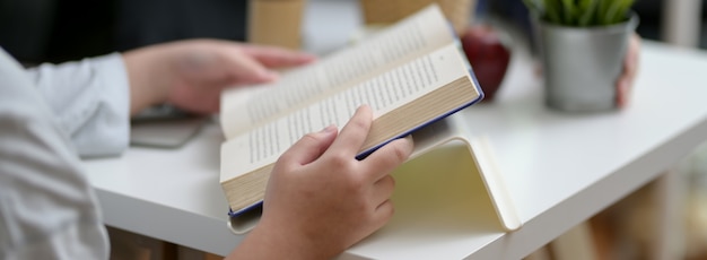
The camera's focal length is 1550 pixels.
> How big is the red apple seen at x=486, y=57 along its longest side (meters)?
Roughly 0.07 metres.
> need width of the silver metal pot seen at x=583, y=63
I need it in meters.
Roughly 0.09 metres.
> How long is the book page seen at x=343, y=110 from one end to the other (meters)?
Roughly 0.21 metres.
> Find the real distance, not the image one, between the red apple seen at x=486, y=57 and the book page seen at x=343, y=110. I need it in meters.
Roughly 0.28 metres.
